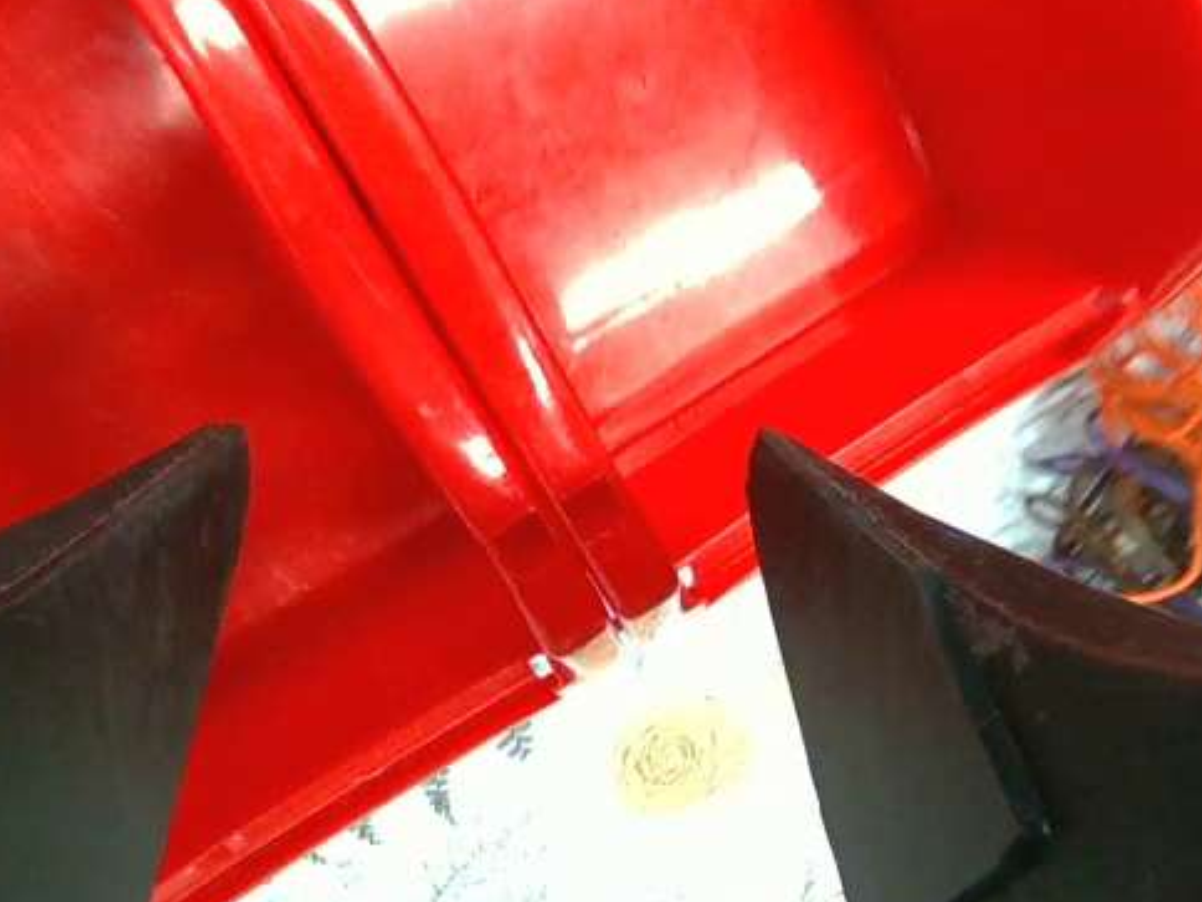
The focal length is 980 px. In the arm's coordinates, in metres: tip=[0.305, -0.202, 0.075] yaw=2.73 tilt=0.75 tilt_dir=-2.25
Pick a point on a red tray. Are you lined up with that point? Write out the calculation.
Red tray: at (512, 123)
Where the gripper would land if it went straight down: (497, 454)
Offset right in the picture ≈ 0.014 m
Offset up in the picture ≈ 0.052 m
Picture right, in the arm's axes = (cos(yaw), sin(yaw)) = (cos(2.73), sin(2.73)) = (-0.916, 0.400)
Picture up, in the arm's axes = (-sin(yaw), cos(yaw)) = (-0.400, -0.916)
Move = offset right × picture right + offset up × picture up = 0.014 × (-0.916, 0.400) + 0.052 × (-0.400, -0.916) = (-0.034, -0.042) m
Target = tip + move = (0.305, -0.202) + (-0.034, -0.042) = (0.271, -0.244) m
Length of the move = √((-0.034)² + (-0.042)²) = 0.054 m
Lined up (within 0.02 m)? 0.054 ≥ 0.02, so no
